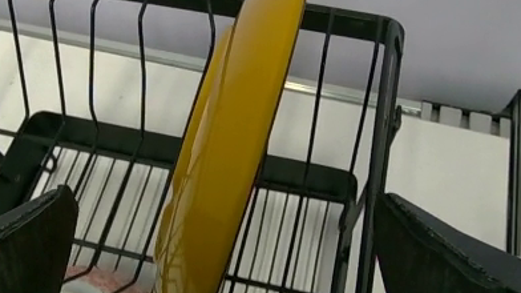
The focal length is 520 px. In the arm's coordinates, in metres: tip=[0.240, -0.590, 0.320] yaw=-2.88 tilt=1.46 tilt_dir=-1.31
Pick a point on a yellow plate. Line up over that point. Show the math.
Yellow plate: pixel (233, 117)
Going straight down, the gripper lands at: (223, 202)
Error right in the picture: about 0.004 m
Error up in the picture: about 0.004 m
Picture right, in the arm's axes = (cos(yaw), sin(yaw)) = (cos(-2.88), sin(-2.88)) = (-0.966, -0.259)
Picture up, in the arm's axes = (-sin(yaw), cos(yaw)) = (0.259, -0.966)
Move = error right * picture right + error up * picture up = 0.004 * (-0.966, -0.259) + 0.004 * (0.259, -0.966) = (-0.003, -0.005) m
Goal = tip + move = (0.240, -0.590) + (-0.003, -0.005) = (0.237, -0.595) m
Distance to move = sqrt((-0.003)^2 + (-0.005)^2) = 0.006 m
Lined up before moving (within 0.02 m)? 0.006 < 0.02, so yes
